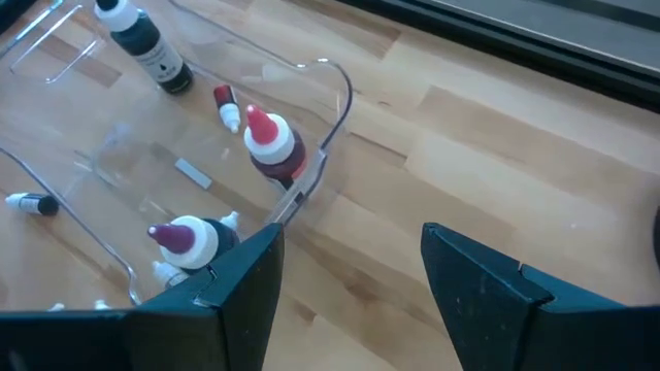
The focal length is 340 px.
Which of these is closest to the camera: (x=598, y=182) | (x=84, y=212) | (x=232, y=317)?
(x=232, y=317)

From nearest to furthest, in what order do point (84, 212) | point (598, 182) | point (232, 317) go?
point (232, 317) < point (598, 182) < point (84, 212)

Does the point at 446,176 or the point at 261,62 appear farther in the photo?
the point at 261,62

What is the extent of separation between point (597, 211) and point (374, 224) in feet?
0.55

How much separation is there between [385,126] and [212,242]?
0.19 metres

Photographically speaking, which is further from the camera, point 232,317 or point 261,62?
point 261,62

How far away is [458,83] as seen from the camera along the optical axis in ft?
1.00

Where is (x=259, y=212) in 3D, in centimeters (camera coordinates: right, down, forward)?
(-5.9, 2.4, 28.6)

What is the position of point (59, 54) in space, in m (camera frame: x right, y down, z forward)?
(-0.318, -0.154, 0.391)

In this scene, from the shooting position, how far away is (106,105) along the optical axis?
35.3 cm

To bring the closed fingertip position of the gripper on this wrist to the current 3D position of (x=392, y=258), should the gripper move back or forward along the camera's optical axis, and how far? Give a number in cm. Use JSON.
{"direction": "forward", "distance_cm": 14.9}

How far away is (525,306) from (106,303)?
0.32m

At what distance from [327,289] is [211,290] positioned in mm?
204

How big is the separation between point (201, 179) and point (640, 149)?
364mm

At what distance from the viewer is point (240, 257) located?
79 millimetres

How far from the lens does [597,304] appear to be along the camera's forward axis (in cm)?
5.9

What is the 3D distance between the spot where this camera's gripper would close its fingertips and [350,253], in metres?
0.16

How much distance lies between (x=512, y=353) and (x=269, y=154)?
0.15 metres

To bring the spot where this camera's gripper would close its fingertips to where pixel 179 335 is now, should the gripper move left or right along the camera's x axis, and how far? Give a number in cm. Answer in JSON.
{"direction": "left", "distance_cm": 3.0}

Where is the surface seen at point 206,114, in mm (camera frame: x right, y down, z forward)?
(-120, -69, 330)

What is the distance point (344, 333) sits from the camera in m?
0.24

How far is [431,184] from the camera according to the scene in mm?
274

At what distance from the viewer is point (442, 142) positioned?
0.29 m

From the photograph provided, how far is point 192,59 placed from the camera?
0.36 m

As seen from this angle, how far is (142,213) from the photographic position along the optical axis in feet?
0.99

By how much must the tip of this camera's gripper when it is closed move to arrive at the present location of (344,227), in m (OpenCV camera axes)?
(0.002, 0.015, 0.162)

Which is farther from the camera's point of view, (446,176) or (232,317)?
(446,176)
